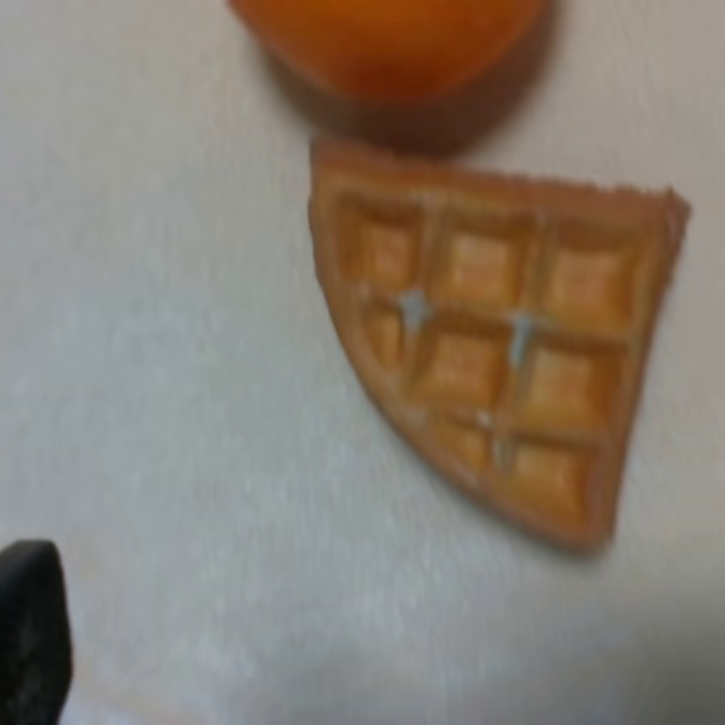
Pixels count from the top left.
Judging by the image, how wide do you think the waffle is?
Answer:
A gripper closing on the waffle needs an opening of about 6.6 centimeters.
Which one is deeper in the image, the orange or the waffle?
Answer:
Comparing the orange and the waffle, the more distant object is the waffle.
